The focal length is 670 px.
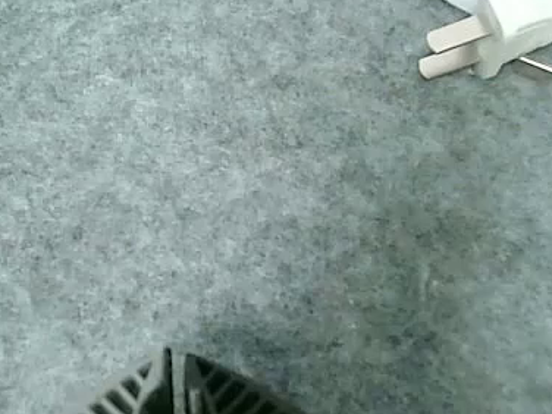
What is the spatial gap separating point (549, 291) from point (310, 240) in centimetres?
5.8

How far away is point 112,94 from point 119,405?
87 millimetres

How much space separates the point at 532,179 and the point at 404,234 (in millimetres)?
34

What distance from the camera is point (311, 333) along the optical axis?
0.159m

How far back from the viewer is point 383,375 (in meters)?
0.157

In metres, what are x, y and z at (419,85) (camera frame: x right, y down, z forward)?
(0.036, -0.030, 0.172)

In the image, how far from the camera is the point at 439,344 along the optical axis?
6.30 inches

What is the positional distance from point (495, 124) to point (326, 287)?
2.30 inches

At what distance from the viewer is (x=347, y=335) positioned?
0.523 ft

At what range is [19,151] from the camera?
0.162 meters

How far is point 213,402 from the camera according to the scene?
108mm

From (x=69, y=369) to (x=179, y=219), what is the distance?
0.145 ft

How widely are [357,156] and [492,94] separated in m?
0.037

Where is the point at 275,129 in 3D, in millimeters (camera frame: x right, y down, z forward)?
(0, -19, 168)

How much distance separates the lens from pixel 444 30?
16.7 cm

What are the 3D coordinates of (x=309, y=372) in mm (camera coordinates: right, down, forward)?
(8, 39, 157)

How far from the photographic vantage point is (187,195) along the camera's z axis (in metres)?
0.163

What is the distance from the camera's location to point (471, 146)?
170 mm
